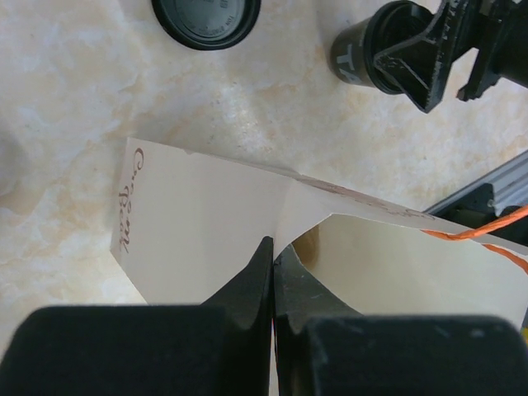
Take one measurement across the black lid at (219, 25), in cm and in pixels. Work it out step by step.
Physical size ≈ 8.3 cm
Opposite edges: (162, 25), (253, 25)
Size in the image = 253 − 162 = 91 px
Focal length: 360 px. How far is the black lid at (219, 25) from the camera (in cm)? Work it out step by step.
Depth = focal length × physical size / size in the image = 360 × 8.3 / 91 = 32.8 cm
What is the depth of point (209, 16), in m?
0.323
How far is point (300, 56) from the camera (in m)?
0.417
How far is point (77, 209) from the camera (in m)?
0.350
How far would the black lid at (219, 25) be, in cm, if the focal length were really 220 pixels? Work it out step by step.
Depth = focal length × physical size / size in the image = 220 × 8.3 / 91 = 20.1 cm
